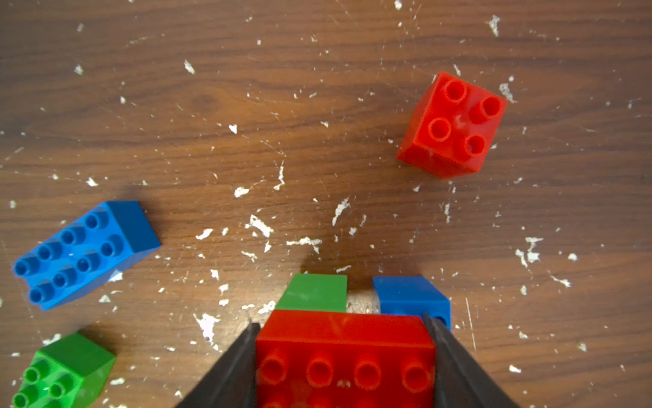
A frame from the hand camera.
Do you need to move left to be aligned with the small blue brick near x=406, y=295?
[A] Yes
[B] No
B
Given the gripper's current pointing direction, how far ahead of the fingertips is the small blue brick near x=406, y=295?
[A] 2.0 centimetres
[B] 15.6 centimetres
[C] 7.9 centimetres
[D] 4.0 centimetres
A
